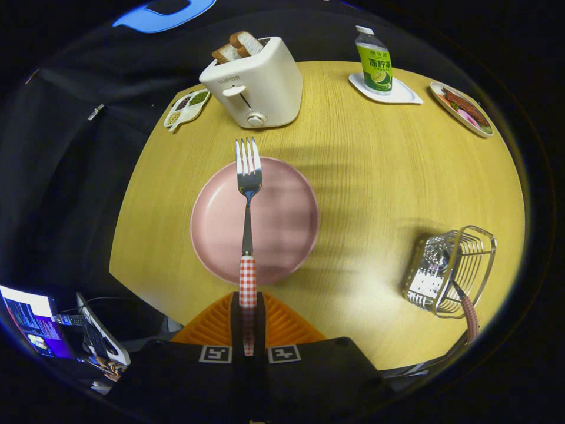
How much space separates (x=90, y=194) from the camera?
537 mm

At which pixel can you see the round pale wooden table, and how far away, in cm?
[375, 176], 25.8 cm

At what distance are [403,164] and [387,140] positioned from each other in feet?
0.177

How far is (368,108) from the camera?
29.5cm

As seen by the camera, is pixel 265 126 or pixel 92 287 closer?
pixel 265 126

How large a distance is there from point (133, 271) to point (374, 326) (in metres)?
0.521

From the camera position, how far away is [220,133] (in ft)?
1.254

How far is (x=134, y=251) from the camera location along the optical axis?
36.4 centimetres

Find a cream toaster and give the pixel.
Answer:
(255, 82)

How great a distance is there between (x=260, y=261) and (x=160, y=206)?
0.277 meters

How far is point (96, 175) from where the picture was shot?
0.553m

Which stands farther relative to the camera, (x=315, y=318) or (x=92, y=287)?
(x=92, y=287)

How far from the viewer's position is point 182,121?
0.437 metres

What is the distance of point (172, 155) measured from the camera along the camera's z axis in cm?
41.3

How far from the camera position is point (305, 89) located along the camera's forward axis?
14.08 inches

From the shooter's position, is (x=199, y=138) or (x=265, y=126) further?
(x=199, y=138)

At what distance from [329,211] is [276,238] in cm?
8.6

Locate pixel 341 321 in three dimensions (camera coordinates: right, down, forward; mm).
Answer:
(89, 171, 219)

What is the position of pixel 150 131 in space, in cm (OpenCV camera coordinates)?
(-66.6, -51.0, 75.9)
